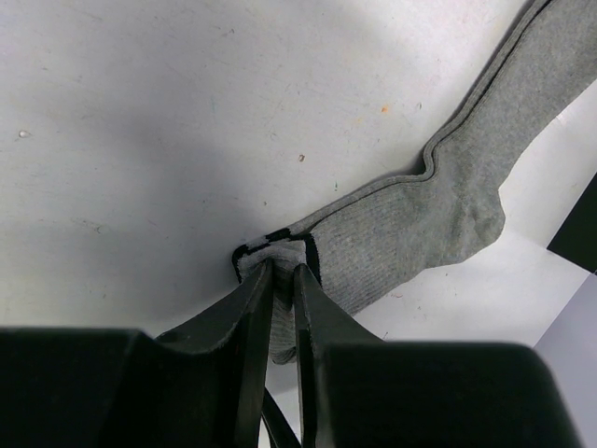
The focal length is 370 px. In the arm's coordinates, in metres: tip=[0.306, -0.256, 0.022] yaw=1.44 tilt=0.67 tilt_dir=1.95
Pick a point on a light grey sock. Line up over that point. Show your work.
Light grey sock: pixel (401, 226)
Going straight down, the gripper lands at: (278, 265)
Error right in the picture ≈ 0.075 m
Error up in the picture ≈ -0.007 m (measured in the arm's xy plane; from this camera angle, the point appears above the landing spot)
Picture right, in the arm's axes = (cos(yaw), sin(yaw)) = (cos(1.44), sin(1.44)) = (0.130, 0.991)
Picture up, in the arm's axes = (-sin(yaw), cos(yaw)) = (-0.991, 0.130)
Move = error right × picture right + error up × picture up = 0.075 × (0.130, 0.991) + (-0.007) × (-0.991, 0.130) = (0.017, 0.073) m
Target = tip + move = (0.306, -0.256) + (0.017, 0.073) = (0.323, -0.183) m
Distance to move = √(0.017² + 0.073²) = 0.075 m
Already lined up (within 0.02 m)? 0.075 ≥ 0.02, so no
